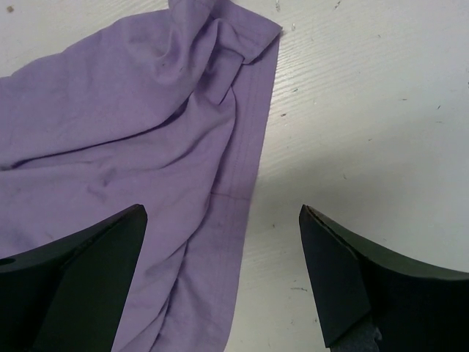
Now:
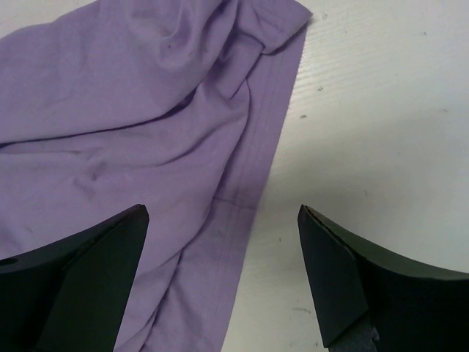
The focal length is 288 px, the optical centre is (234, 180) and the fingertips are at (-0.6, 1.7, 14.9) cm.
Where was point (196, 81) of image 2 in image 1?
[188, 92]
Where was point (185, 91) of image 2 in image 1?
[179, 101]
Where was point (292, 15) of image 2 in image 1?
[265, 29]
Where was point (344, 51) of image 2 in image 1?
[314, 56]
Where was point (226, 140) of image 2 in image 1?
[218, 140]
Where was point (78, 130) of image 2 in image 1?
[88, 143]
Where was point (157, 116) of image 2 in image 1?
[156, 125]
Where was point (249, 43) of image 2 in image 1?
[231, 56]
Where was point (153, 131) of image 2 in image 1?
[154, 138]
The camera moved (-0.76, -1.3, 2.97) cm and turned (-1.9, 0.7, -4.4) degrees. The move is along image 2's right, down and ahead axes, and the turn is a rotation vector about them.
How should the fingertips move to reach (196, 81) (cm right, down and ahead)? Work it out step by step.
Match in image 1: (188, 92)
Lens distortion: small
Without the rotation = (188, 92) rotated by (1.9, -0.7, 4.4) degrees = (191, 78)
Shift in x = 191 - 196 = -5 px, too small to triangulate
Estimated depth: about 18.5 cm
Right of the camera = (x - centre x) * depth / focal length = (196 - 234) * 18.5 / 288 = -2.4 cm
Down from the camera = (y - centre y) * depth / focal length = (81 - 180) * 18.5 / 288 = -6.4 cm
From the fingertips = (right, down, depth) - fingertips = (-2.4, -6.4, 18.5) - (-0.6, 1.7, 14.9) = (-1.8, -8.1, 3.6) cm
Would the fingertips close on that exact spot? no
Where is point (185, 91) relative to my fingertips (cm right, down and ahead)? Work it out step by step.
Match in image 1: (179, 101)
Lens distortion: small
Without the rotation = (179, 101) rotated by (1.9, -0.7, 4.4) degrees = (181, 86)
Shift in y = 86 - 91 = -5 px, too small to triangulate
Estimated depth: about 19.1 cm
Right of the camera = (x - centre x) * depth / focal length = (185 - 234) * 19.1 / 288 = -3.2 cm
Down from the camera = (y - centre y) * depth / focal length = (91 - 180) * 19.1 / 288 = -5.9 cm
From the fingertips = (right, down, depth) - fingertips = (-3.2, -5.9, 19.1) - (-0.6, 1.7, 14.9) = (-2.6, -7.6, 4.2) cm
Would the fingertips close on that exact spot? no
